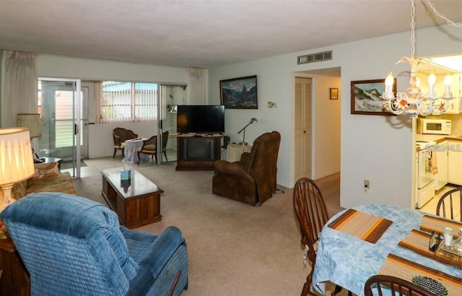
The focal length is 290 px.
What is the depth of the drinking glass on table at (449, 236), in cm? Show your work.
Edges: (448, 227), (448, 246)
True span ≈ 10.7 cm
Span in pixels = 246 - 227 = 19 px
Distance = focal length × true span / span in pixels = 290 × 10.7 / 19 = 163.3 cm
